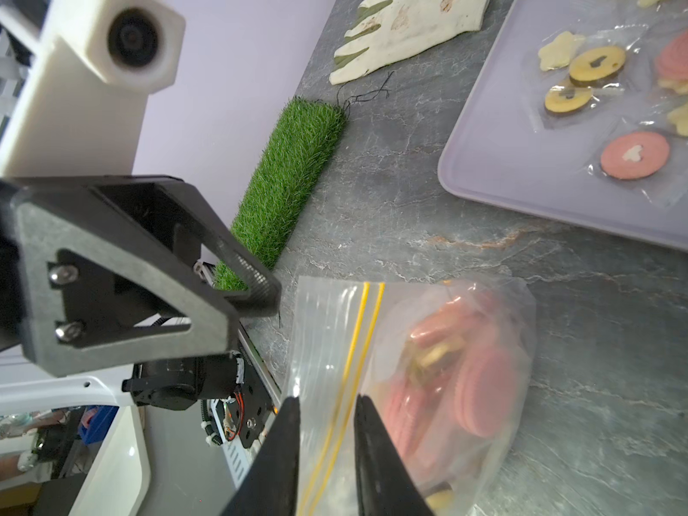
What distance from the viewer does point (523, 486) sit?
0.204m

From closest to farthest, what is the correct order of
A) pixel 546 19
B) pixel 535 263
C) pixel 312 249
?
pixel 535 263 < pixel 546 19 < pixel 312 249

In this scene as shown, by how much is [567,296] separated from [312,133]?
0.359 metres

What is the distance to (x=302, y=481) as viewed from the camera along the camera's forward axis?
0.302ft

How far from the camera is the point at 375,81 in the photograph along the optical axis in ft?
1.379

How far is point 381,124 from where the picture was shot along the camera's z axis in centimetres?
38.8

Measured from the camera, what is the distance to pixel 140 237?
9.5 cm

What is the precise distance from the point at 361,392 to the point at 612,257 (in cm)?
20.7

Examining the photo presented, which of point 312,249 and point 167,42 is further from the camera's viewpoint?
point 312,249

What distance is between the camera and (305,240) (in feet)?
1.421

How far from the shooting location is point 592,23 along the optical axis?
24.5cm

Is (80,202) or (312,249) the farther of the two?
(312,249)

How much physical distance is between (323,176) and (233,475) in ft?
1.385

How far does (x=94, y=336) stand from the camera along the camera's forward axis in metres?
0.102

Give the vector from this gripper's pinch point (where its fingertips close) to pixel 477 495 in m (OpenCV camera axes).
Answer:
(0.099, 0.107, 0.118)

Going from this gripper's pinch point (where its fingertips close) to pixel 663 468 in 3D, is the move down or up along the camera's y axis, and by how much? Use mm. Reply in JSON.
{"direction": "down", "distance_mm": 57}

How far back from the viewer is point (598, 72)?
0.731 ft

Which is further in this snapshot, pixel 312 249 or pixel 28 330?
pixel 312 249

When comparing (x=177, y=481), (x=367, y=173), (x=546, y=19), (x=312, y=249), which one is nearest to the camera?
(x=546, y=19)

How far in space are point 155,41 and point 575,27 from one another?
0.324 meters

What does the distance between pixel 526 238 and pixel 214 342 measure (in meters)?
0.240

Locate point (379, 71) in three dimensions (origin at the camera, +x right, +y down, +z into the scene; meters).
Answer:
(0.051, -0.254, 0.420)

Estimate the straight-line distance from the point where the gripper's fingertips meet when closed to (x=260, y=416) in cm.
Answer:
34.7

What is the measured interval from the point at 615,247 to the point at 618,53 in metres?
0.134

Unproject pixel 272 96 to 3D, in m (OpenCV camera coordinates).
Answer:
(-0.156, -0.326, 0.608)

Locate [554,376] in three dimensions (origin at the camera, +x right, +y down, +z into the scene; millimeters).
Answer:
(141, 74, 209)

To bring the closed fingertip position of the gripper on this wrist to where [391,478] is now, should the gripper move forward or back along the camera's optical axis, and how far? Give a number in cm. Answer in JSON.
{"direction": "back", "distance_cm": 3.2}
